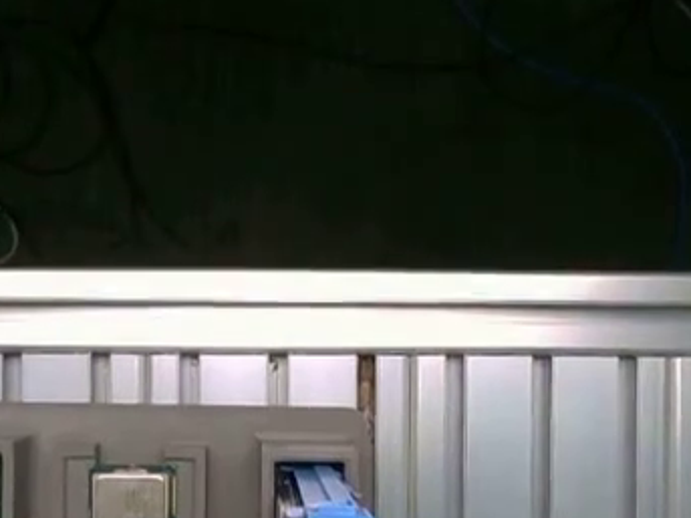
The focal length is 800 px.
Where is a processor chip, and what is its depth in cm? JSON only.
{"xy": [131, 500], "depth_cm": 33.7}
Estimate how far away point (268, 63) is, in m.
1.189
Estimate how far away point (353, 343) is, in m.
0.360
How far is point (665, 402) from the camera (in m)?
0.363
